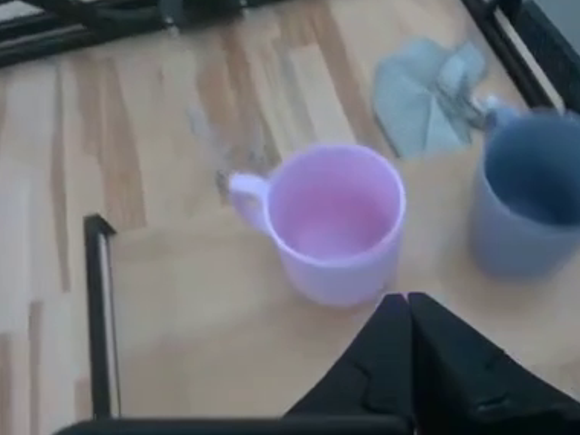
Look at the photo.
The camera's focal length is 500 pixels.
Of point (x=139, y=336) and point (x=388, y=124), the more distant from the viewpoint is point (x=388, y=124).
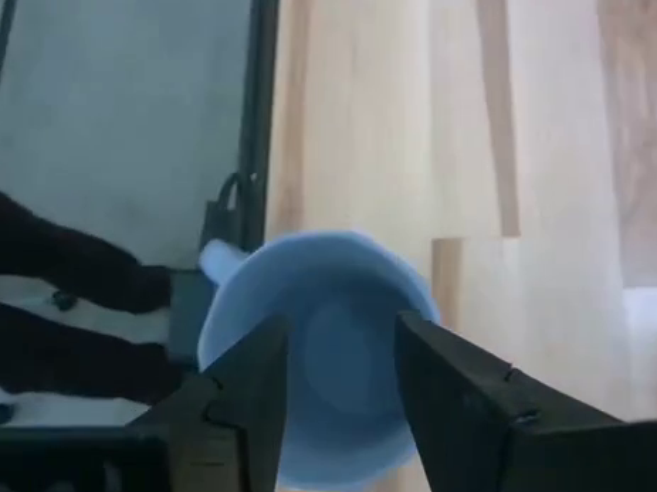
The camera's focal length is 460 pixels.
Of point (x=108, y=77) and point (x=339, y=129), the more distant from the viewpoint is point (x=108, y=77).
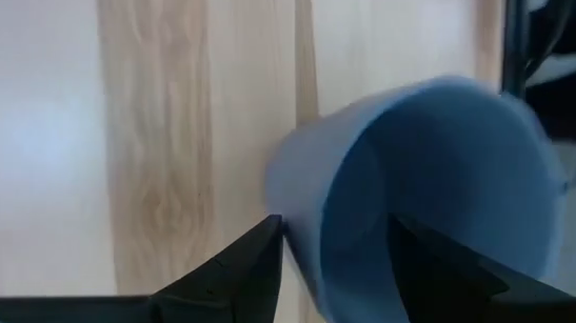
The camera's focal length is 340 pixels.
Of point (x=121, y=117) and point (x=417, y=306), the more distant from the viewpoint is point (x=121, y=117).
